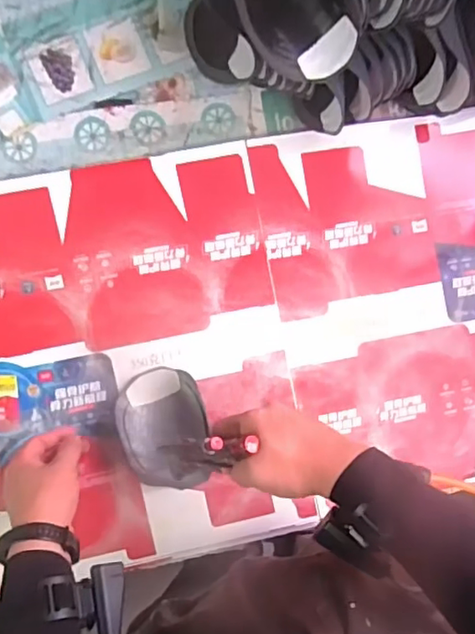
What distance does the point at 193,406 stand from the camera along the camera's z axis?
2.145 feet

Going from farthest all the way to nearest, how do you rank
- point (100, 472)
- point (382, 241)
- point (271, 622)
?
point (382, 241) → point (100, 472) → point (271, 622)

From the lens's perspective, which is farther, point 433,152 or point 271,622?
point 433,152

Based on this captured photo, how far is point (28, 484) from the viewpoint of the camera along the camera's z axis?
0.531m

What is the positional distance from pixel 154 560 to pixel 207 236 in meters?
0.397

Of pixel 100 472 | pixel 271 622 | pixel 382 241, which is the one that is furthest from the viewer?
pixel 382 241

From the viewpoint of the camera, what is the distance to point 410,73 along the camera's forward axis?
0.713m

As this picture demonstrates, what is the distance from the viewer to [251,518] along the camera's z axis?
0.677 meters

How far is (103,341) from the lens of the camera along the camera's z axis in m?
0.706

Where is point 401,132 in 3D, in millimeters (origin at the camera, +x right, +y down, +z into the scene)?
(210, -227, 772)

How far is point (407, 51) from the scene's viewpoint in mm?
704

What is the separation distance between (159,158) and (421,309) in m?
0.369

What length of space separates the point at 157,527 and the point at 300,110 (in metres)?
0.538

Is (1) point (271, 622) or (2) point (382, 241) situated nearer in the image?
(1) point (271, 622)

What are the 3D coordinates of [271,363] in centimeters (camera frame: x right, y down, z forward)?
(4.3, 6.0, 71.1)

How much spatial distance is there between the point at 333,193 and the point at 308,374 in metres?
0.226

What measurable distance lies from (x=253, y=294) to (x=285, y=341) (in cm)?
6.9

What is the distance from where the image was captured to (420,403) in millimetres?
717

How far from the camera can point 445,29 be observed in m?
0.702

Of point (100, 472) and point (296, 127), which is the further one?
point (296, 127)

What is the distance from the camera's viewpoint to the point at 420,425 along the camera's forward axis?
28.04 inches

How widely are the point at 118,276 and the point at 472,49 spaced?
48.9cm

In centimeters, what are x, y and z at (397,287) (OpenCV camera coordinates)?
(20.4, -3.4, 73.7)
